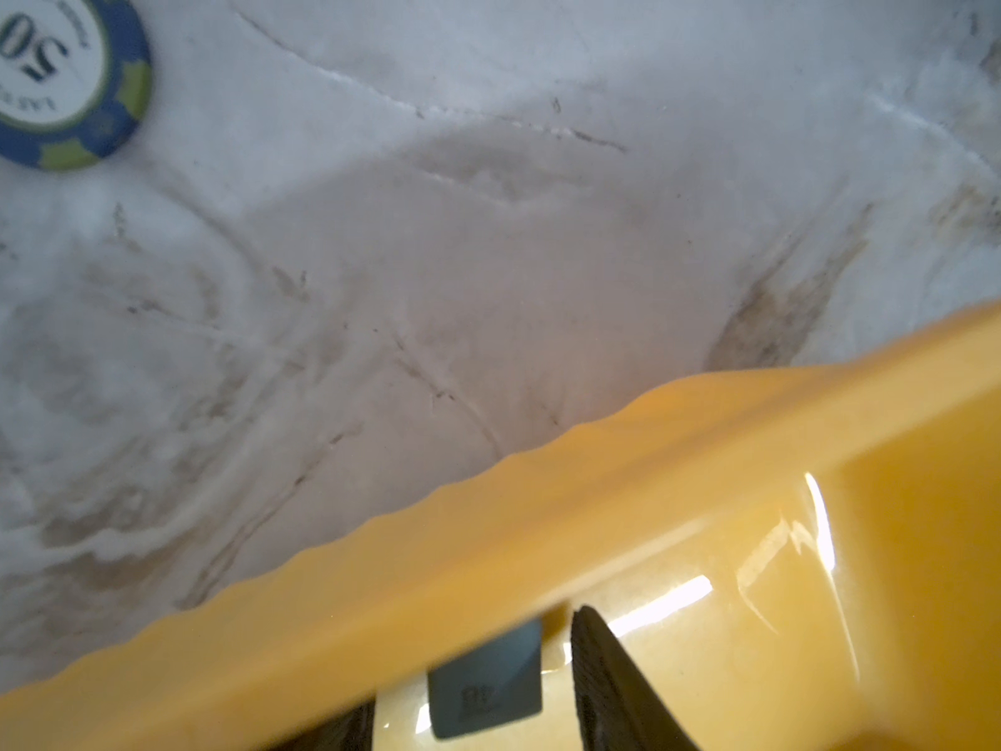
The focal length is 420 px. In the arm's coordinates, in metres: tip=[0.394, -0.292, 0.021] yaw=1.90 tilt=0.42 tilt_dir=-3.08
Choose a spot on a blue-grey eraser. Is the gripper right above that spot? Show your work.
Blue-grey eraser: at (487, 689)
Going straight down, the gripper lands at: (477, 629)
Offset right in the image ~ 0.002 m
Offset up in the image ~ -0.008 m
Image right, in the arm's axes = (cos(yaw), sin(yaw)) = (cos(1.90), sin(1.90)) = (-0.323, 0.946)
Image up, in the arm's axes = (-sin(yaw), cos(yaw)) = (-0.946, -0.323)
Move = offset right * image right + offset up * image up = 0.002 * (-0.323, 0.946) + (-0.008) * (-0.946, -0.323) = (0.007, 0.004) m
New position = tip + move = (0.394, -0.292) + (0.007, 0.004) = (0.401, -0.288) m
Length of the move = sqrt(0.007**2 + 0.004**2) = 0.008 m
Lined up (within 0.02 m)? 0.008 < 0.02, so yes
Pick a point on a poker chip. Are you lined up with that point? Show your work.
Poker chip: at (32, 79)
Going straight down, the gripper lands at: (477, 629)
Offset right in the image ~ -0.085 m
Offset up in the image ~ 0.106 m
Image right, in the arm's axes = (cos(yaw), sin(yaw)) = (cos(1.90), sin(1.90)) = (-0.323, 0.946)
Image up, in the arm's axes = (-sin(yaw), cos(yaw)) = (-0.946, -0.323)
Move = offset right * image right + offset up * image up = -0.085 * (-0.323, 0.946) + 0.106 * (-0.946, -0.323) = (-0.073, -0.115) m
New position = tip + move = (0.394, -0.292) + (-0.073, -0.115) = (0.321, -0.407) m
Length of the move = sqrt((-0.073)**2 + (-0.115)**2) = 0.136 m
Lined up (within 0.02 m)? 0.136 >= 0.02, so no
